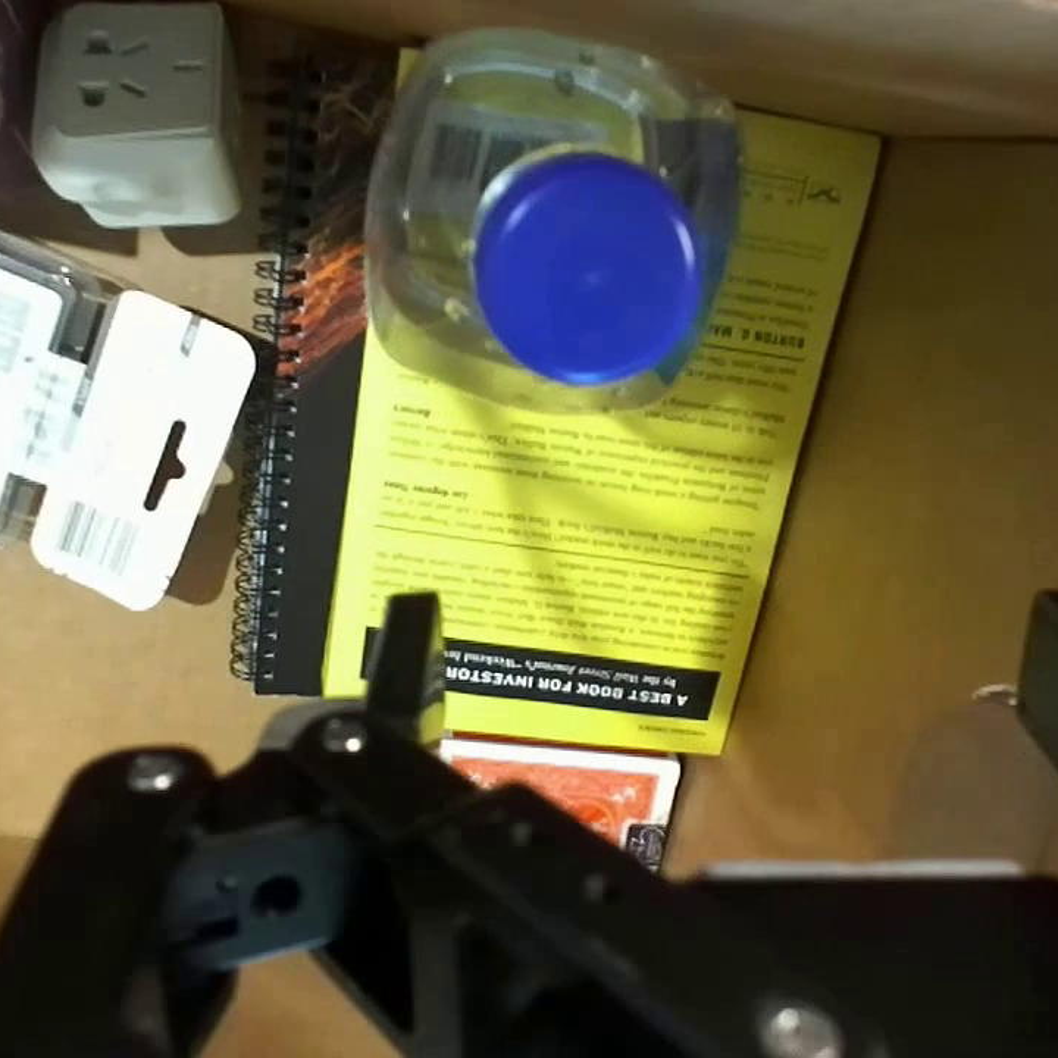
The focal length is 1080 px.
Query: Someone ordered these by distance from the lens, farthest first: the blue cap near <589, 271>, then the yellow book. Is that wrong or correct?
a: correct b: wrong
Result: b: wrong
Query: Suppose the lens faces north horizontally: is the white plug adapter more to the east or west of the image centre?
a: east b: west
Result: b: west
Query: If someone denied that the white plug adapter is farther from the camera than the blue cap near <589, 271>, would they be wrong or right?
a: wrong b: right
Result: a: wrong
Query: An arrow drawn on the photo from the white plug adapter to the yellow book points which way horizontally, left or right?
a: left b: right
Result: b: right
